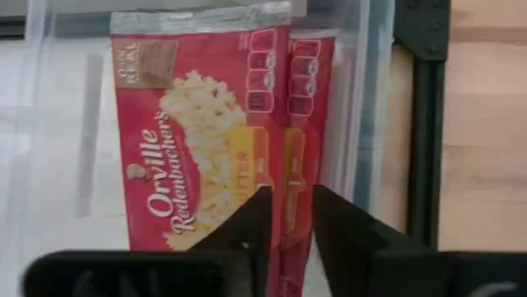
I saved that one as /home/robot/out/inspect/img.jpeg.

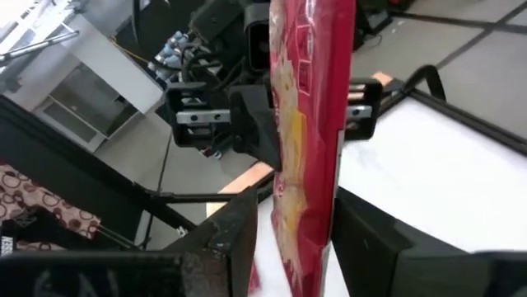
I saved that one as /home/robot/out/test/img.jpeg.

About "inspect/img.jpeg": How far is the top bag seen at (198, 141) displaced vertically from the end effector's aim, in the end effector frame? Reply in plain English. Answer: Go 0.3 inches up.
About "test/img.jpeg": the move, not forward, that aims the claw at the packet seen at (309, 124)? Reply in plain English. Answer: Correction is 0.2 inches to the right and 1.3 inches up.
